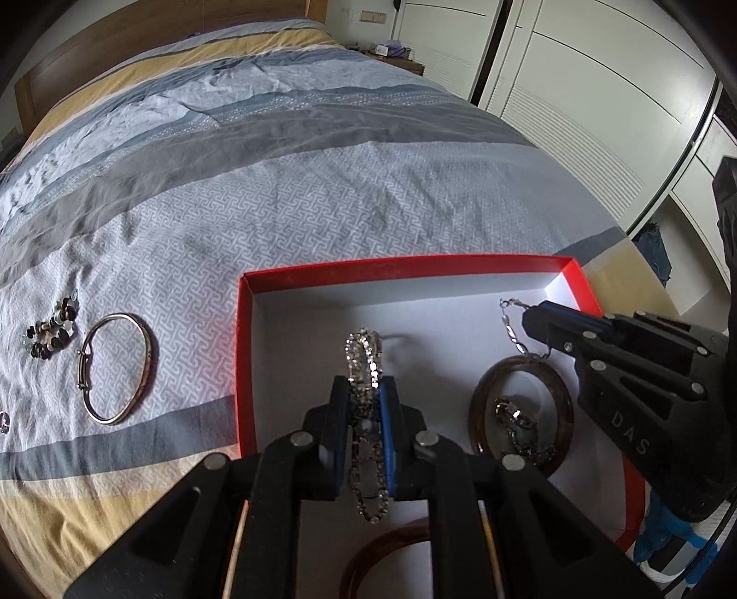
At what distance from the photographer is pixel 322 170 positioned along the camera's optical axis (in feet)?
0.692

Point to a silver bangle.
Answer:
[120,366]

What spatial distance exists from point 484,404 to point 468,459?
0.231 feet

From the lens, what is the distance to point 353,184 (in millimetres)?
205

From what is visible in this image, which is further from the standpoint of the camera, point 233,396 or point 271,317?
point 271,317

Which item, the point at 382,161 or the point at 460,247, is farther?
the point at 382,161

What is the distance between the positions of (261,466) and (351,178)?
0.679ft

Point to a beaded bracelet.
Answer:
[50,333]

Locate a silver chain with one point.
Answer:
[517,420]

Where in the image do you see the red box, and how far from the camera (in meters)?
(406,268), 0.137 meters

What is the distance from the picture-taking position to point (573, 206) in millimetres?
266

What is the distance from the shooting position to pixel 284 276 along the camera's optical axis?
122 mm

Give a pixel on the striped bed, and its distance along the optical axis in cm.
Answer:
(323, 176), 20.6 cm

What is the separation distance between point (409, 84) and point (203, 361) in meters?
0.614

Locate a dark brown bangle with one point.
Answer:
(567, 406)

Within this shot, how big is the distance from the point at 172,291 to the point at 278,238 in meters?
0.076

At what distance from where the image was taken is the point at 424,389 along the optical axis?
140mm

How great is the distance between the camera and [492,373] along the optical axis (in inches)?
5.54

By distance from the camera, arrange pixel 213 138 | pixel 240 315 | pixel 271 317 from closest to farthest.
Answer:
pixel 240 315 < pixel 271 317 < pixel 213 138

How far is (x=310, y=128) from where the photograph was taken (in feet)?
0.834

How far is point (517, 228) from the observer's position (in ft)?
0.689

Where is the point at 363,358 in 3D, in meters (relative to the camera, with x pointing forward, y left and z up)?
(0.118, 0.001, -0.020)

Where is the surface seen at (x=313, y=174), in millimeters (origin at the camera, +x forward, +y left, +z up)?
(206, 41, 108)
